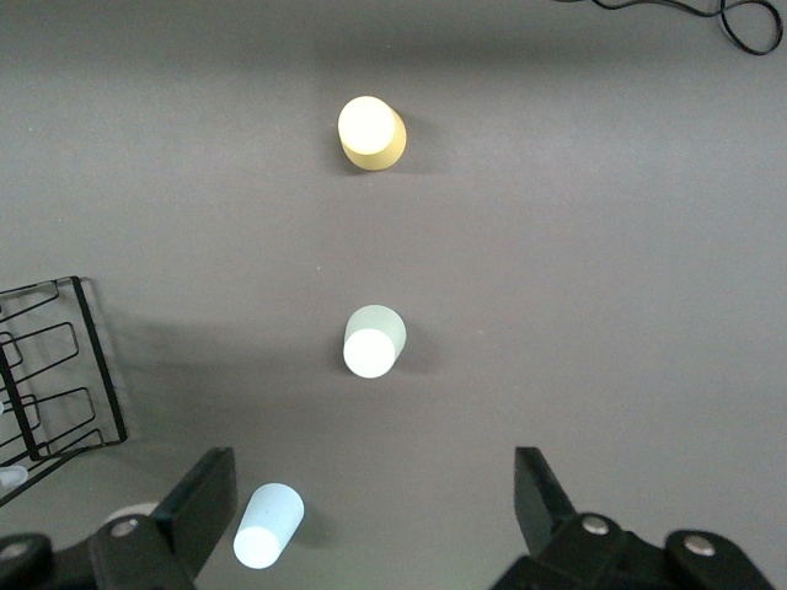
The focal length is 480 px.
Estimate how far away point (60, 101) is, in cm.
56.6
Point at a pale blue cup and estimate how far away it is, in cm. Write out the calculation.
Pixel: (268, 526)
Endpoints: (243, 514), (290, 538)
Span in pixels = √((290 − 243)² + (538 − 514)²) = 53 px
True span ≈ 6.6 cm
Depth = focal length × true span / span in pixels = 480 × 6.6 / 53 = 59.8 cm
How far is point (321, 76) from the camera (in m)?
0.548
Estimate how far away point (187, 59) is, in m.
0.551
